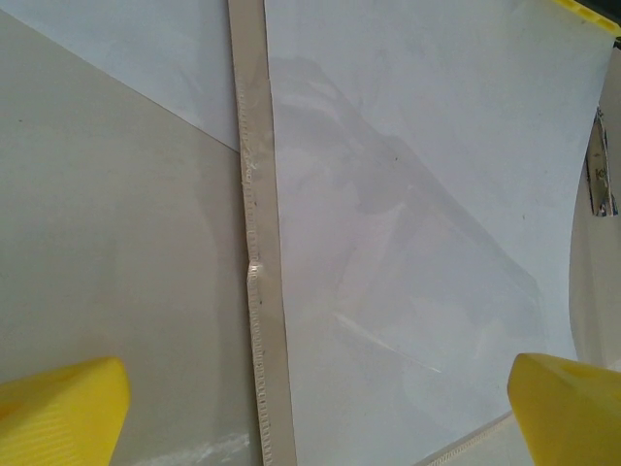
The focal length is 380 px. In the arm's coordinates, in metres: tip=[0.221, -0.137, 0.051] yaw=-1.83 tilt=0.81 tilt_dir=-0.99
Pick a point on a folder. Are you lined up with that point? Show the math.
Folder: pixel (254, 194)
Where the gripper would land if lowered vertically: (251, 351)
Offset right in the picture ≈ 0.000 m
Offset up in the picture ≈ 0.052 m
Picture right, in the arm's axes = (cos(yaw), sin(yaw)) = (cos(-1.83), sin(-1.83)) = (-0.256, -0.967)
Picture up, in the arm's axes = (-sin(yaw), cos(yaw)) = (0.967, -0.256)
Move = offset right × picture right + offset up × picture up = 0.000 × (-0.256, -0.967) + 0.052 × (0.967, -0.256) = (0.050, -0.013) m
New position = tip + move = (0.221, -0.137) + (0.050, -0.013) = (0.271, -0.150) m
Length of the move = √(0.050² + (-0.013)²) = 0.052 m
Lined up (within 0.02 m)? 0.052 ≥ 0.02, so no
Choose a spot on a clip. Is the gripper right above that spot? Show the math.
Clip: pixel (602, 175)
Where the gripper would land if lowered vertically: (251, 351)
Offset right in the picture ≈ 0.283 m
Offset up in the picture ≈ 0.098 m
Picture right, in the arm's axes = (cos(yaw), sin(yaw)) = (cos(-1.83), sin(-1.83)) = (-0.256, -0.967)
Picture up, in the arm's axes = (-sin(yaw), cos(yaw)) = (0.967, -0.256)
Move = offset right × picture right + offset up × picture up = 0.283 × (-0.256, -0.967) + 0.098 × (0.967, -0.256) = (0.022, -0.299) m
New position = tip + move = (0.221, -0.137) + (0.022, -0.299) = (0.243, -0.436) m
Length of the move = √(0.022² + (-0.299)²) = 0.300 m
Lined up (within 0.02 m)? 0.300 ≥ 0.02, so no
